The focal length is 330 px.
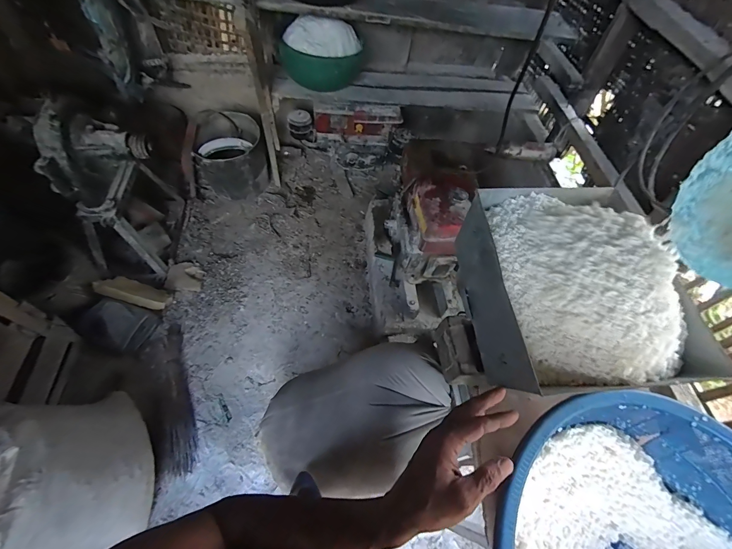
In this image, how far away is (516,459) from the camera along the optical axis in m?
0.38

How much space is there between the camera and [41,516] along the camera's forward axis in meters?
0.77

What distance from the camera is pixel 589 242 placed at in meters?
0.38

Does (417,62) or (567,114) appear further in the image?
(417,62)

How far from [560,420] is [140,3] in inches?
83.88

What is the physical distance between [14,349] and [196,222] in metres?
0.95

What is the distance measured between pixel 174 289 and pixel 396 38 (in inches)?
67.13

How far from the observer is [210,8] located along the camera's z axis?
5.318ft

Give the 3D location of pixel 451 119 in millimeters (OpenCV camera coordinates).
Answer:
(539, -972, 2064)

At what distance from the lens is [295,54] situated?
147.9 centimetres

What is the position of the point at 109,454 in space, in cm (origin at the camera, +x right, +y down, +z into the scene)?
(-77.3, 54.4, 99.3)

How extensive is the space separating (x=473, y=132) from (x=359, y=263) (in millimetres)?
1144

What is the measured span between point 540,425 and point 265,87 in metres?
1.61

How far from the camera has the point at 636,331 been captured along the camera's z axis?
0.34m

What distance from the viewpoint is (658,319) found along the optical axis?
13.37 inches

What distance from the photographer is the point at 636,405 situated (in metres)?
0.44

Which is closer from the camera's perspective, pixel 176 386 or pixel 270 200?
pixel 176 386

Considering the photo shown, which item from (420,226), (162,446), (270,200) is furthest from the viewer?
(270,200)

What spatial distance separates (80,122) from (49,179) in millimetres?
228

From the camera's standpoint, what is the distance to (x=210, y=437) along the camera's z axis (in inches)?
51.01

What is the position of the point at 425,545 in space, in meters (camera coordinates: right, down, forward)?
(0.208, 0.950, 1.152)

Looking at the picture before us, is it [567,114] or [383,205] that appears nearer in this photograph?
[567,114]

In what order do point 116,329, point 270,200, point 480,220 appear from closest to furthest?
point 480,220, point 116,329, point 270,200
